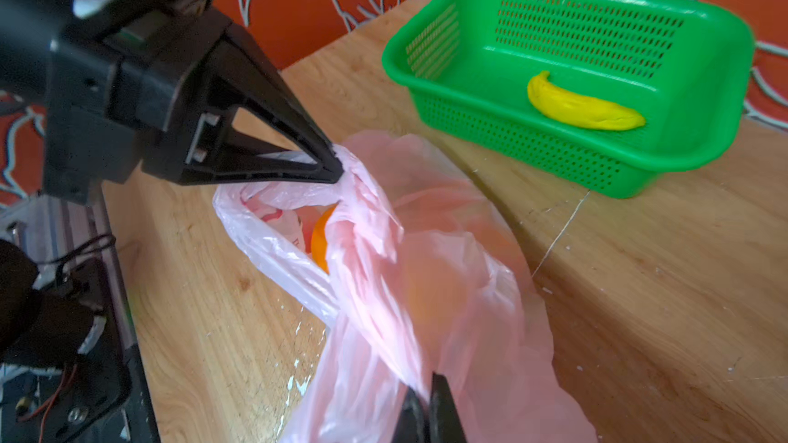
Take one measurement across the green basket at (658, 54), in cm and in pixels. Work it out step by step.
True size ~ 37.0 cm
Edge pixels: (385, 48), (740, 115)
Size in pixels = sqrt((740 - 385)**2 + (115 - 48)**2) = 361 px
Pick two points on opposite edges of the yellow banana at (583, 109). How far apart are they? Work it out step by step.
True size ~ 13.6 cm
Edge pixels: (528, 85), (627, 129)
Size in pixels = sqrt((627 - 528)**2 + (129 - 85)**2) = 108 px
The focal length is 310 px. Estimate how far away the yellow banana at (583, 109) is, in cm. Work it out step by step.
Depth = focal length * true size / size in pixels = 310 * 13.6 / 108 = 39.0 cm
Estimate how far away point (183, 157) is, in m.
0.140
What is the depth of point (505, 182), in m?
0.383
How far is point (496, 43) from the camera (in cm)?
51.1
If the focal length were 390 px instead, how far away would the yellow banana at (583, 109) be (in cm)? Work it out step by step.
Depth = focal length * true size / size in pixels = 390 * 13.6 / 108 = 49.1 cm
